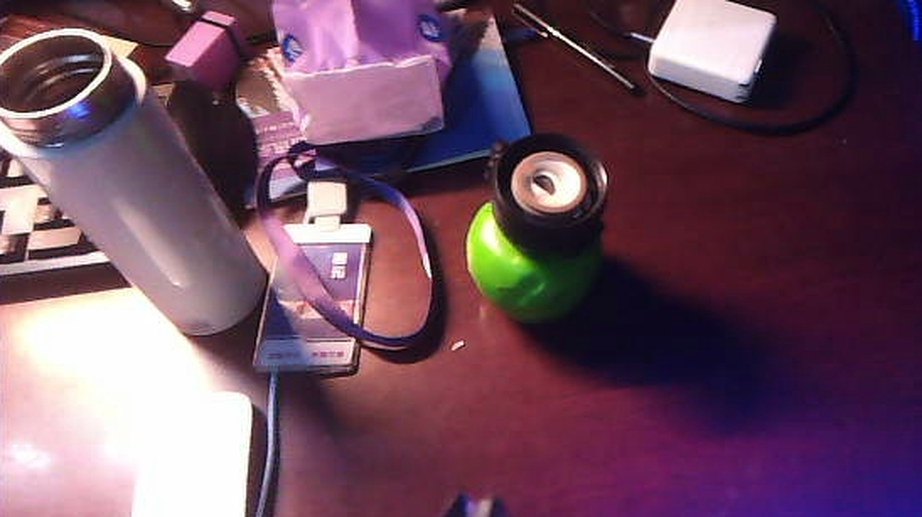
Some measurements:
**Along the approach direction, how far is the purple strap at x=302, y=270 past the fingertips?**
348 millimeters

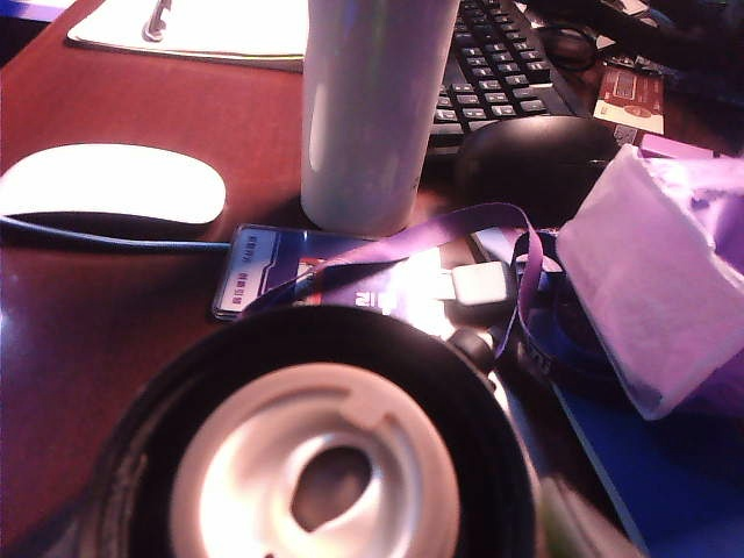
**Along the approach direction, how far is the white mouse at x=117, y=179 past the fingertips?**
195 millimeters

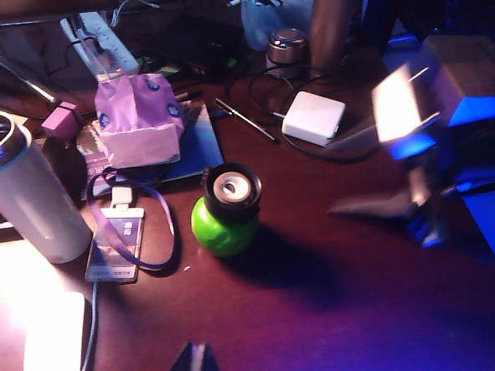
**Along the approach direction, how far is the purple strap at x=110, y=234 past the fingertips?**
343 millimeters

